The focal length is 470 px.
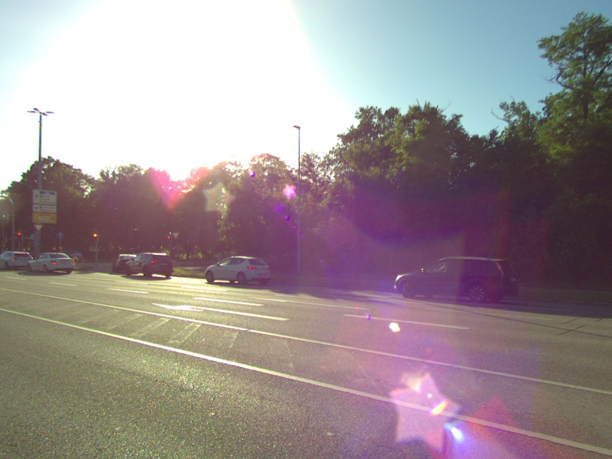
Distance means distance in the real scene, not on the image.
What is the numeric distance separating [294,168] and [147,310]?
3951cm

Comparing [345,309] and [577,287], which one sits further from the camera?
[577,287]

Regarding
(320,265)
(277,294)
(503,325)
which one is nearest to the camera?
(503,325)

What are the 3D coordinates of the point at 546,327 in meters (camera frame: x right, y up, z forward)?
(4.53, -1.80, 8.76)

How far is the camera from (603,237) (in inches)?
842

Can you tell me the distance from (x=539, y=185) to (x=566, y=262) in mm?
6239

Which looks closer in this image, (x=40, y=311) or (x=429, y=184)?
(x=40, y=311)

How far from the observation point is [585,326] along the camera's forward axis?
29.8 ft

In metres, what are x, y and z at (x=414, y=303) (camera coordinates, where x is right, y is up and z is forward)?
(3.28, -2.17, 14.04)

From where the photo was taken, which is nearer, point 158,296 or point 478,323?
point 478,323

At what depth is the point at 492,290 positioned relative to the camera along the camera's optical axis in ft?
50.6

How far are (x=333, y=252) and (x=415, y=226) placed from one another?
19.4ft

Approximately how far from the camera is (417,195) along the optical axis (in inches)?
1413

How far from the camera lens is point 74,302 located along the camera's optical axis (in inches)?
521

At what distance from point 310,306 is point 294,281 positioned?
45.8 ft

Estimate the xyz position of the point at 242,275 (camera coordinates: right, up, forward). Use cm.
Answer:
(-324, -229, 2400)

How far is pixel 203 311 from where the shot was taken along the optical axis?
10.9m

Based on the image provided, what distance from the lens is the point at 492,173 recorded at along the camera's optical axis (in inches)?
1069

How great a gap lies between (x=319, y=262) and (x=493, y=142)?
43.9 ft

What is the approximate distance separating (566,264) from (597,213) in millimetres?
2565

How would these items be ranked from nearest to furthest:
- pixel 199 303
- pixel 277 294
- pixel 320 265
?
pixel 199 303 < pixel 277 294 < pixel 320 265

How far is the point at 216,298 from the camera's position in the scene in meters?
14.3

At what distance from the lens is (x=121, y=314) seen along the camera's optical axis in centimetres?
1062
